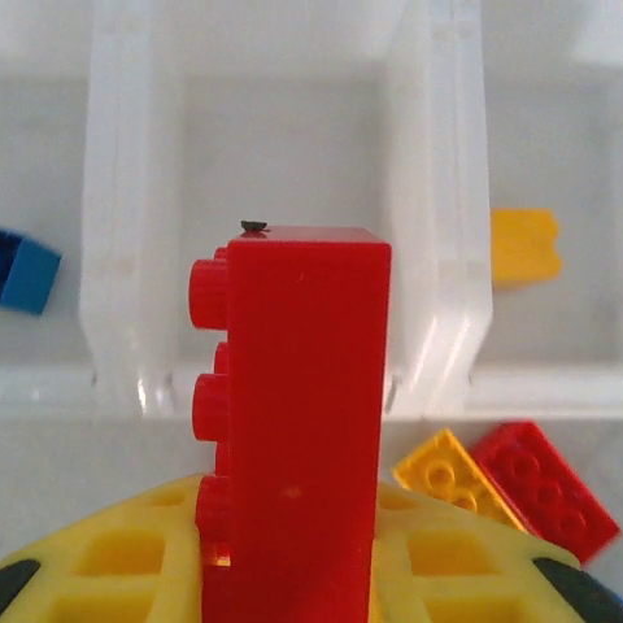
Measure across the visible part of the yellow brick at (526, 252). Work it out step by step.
True size ≈ 3.3 cm
Endpoints: (525, 210), (527, 285)
Apparent size = sqrt((527 - 525)^2 + (285 - 210)^2) = 75 px
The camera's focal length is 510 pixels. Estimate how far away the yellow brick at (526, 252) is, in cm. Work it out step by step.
Depth = focal length * true size / apparent size = 510 * 3.3 / 75 = 22.4 cm
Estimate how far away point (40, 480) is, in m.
0.243
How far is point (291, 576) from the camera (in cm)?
6.5
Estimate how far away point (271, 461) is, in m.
0.061
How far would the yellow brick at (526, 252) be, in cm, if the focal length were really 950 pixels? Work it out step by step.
Depth = focal length * true size / apparent size = 950 * 3.3 / 75 = 41.8 cm
